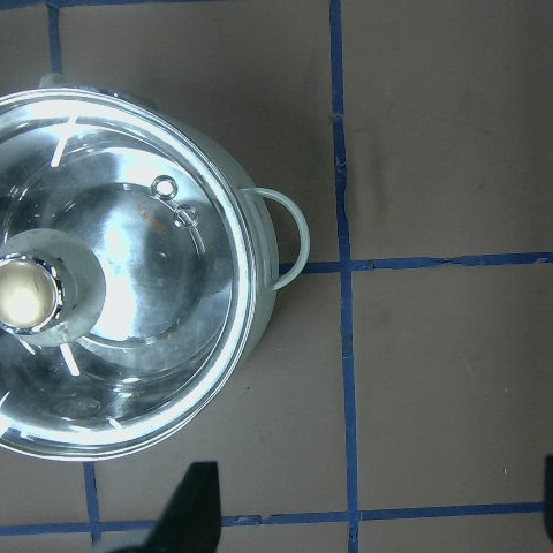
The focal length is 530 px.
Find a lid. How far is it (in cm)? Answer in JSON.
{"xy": [91, 169], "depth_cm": 40.2}
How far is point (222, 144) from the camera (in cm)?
46.5
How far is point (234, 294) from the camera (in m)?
0.357
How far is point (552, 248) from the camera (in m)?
0.479
